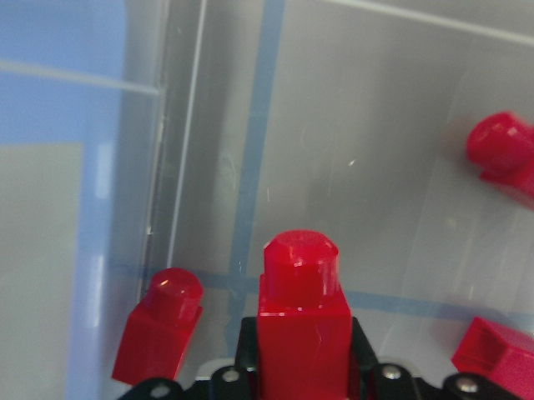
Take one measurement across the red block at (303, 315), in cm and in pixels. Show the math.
Physical size ≈ 3.2 cm
Edges: (258, 315), (350, 315)
Size in pixels = 350 − 258 = 92 px
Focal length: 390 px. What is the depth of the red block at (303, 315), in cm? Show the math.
Depth = focal length × physical size ÷ size in pixels = 390 × 3.2 ÷ 92 = 13.6 cm
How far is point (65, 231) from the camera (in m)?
0.13
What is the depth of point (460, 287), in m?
0.22
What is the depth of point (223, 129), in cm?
19.8
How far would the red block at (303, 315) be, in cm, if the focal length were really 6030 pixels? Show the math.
Depth = focal length × physical size ÷ size in pixels = 6030 × 3.2 ÷ 92 = 209.7 cm
